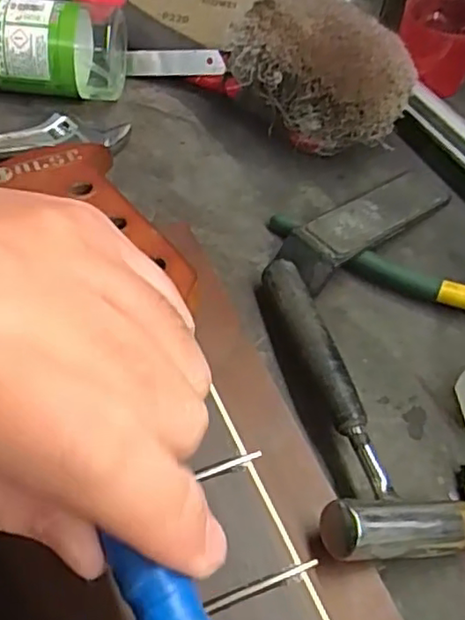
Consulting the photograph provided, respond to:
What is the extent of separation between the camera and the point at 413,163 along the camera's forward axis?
45.3cm

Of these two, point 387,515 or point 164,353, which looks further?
point 387,515

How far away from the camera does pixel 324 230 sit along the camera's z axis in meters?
0.392

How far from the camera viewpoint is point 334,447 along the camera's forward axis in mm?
335

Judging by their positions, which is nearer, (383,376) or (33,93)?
(383,376)

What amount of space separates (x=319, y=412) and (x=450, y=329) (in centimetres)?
10.8

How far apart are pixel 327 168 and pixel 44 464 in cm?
37.9

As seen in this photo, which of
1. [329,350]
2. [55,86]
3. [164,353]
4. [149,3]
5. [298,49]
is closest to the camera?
[164,353]

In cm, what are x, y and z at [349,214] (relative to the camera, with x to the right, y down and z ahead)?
(7.3, -6.0, 40.7)

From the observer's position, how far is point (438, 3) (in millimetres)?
514

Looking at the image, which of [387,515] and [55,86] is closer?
[387,515]

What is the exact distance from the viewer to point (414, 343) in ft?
1.247

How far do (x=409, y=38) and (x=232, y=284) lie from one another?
25.8cm

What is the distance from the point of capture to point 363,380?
36.2cm

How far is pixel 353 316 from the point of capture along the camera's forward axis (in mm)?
388

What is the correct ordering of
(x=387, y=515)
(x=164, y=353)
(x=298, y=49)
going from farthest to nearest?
(x=298, y=49) > (x=387, y=515) > (x=164, y=353)

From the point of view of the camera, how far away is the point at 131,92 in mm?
494

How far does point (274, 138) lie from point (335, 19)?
84mm

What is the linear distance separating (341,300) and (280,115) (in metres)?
0.143

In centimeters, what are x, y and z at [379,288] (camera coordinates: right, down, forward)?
(9.1, -1.3, 40.0)

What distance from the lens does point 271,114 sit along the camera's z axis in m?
0.449

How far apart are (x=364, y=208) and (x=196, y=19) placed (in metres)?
0.255

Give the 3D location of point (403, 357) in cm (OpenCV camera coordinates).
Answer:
(10.0, 2.8, 37.5)
